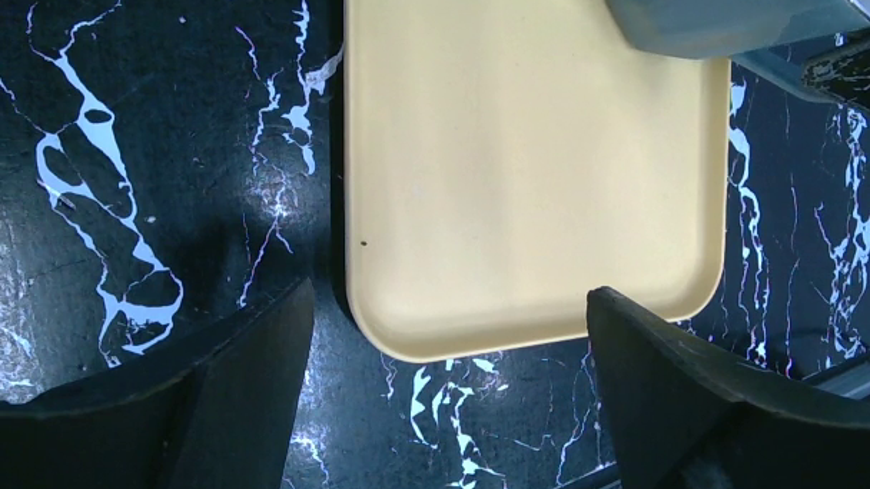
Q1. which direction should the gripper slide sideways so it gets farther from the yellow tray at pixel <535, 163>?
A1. left

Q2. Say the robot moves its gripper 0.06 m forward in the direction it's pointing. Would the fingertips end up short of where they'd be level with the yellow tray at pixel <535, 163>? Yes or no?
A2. yes

